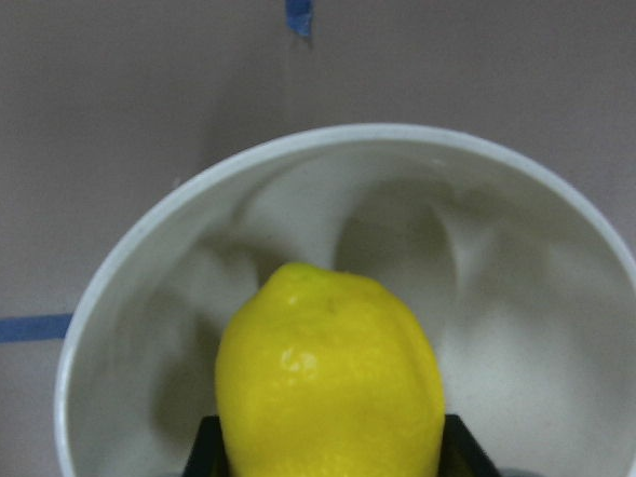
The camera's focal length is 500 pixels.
Relative to the fingertips, the closer of the bowl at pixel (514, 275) and the lemon is the lemon.
